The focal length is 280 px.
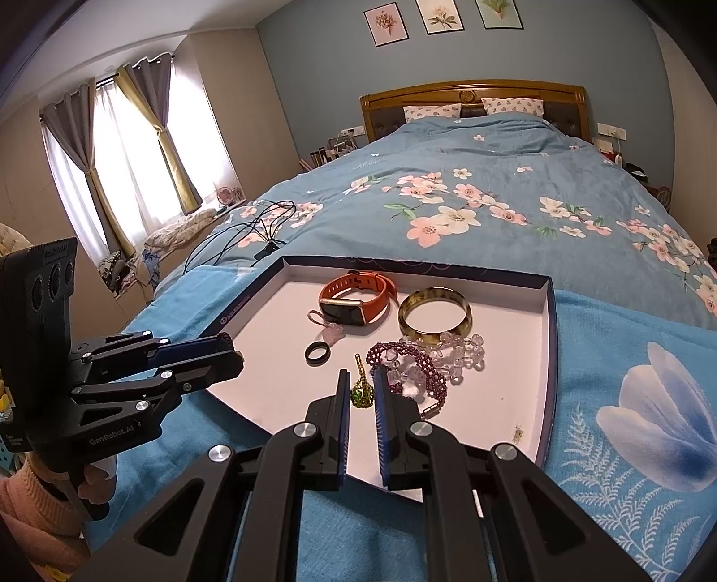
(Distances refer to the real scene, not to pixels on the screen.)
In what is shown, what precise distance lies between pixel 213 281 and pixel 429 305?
0.352 metres

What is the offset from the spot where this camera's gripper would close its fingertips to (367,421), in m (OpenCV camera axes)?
(0.004, 0.038, 0.045)

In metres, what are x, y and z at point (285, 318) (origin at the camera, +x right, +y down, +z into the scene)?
(-0.079, 0.009, 0.282)

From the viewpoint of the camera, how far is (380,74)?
5.343ft

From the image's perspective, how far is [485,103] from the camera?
134.2 cm

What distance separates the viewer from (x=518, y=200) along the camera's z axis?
0.579 meters

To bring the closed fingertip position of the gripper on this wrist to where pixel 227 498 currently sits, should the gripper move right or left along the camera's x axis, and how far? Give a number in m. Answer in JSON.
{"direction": "left", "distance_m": 0.036}

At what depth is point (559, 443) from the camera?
121 millimetres

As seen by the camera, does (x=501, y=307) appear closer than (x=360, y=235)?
Yes

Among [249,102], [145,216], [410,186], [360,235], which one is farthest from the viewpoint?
[249,102]

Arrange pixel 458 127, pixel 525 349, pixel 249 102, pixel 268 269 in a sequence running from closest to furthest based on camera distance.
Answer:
1. pixel 525 349
2. pixel 268 269
3. pixel 458 127
4. pixel 249 102

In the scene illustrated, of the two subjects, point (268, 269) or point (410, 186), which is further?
point (410, 186)

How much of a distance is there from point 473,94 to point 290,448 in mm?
2203

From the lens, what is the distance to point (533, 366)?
0.547 feet

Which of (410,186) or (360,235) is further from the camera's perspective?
(410,186)

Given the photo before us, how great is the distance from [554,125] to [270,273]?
2.021 meters

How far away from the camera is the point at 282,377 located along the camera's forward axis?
0.222 metres

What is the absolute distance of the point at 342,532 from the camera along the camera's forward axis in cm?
11.9

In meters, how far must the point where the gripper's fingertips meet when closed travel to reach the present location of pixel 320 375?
0.092

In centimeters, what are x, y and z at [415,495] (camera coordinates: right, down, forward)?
(3.1, 10.5, 12.8)

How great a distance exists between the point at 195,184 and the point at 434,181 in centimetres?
237.0

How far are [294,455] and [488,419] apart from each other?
133 millimetres

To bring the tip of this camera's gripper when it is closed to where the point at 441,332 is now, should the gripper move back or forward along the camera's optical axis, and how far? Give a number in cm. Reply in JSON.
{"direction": "forward", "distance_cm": 7.2}

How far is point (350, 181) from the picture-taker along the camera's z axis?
901 millimetres

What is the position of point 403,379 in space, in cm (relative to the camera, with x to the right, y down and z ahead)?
(3.1, 5.0, 19.0)

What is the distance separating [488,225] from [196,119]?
2.699 meters

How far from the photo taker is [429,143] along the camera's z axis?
113.7cm
